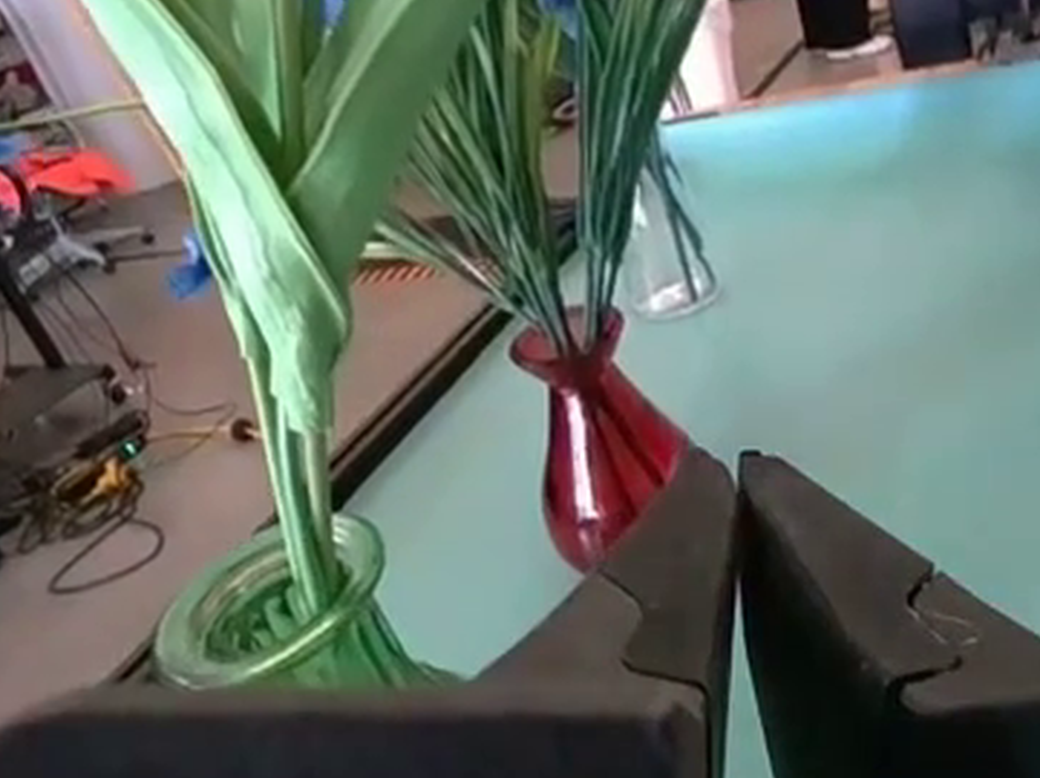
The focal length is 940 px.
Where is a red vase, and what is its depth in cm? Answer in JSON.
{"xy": [615, 439], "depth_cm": 34.7}
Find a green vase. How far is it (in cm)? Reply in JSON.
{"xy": [234, 641], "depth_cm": 18.9}
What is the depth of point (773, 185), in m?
0.673
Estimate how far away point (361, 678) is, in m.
0.196
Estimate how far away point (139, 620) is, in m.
1.975
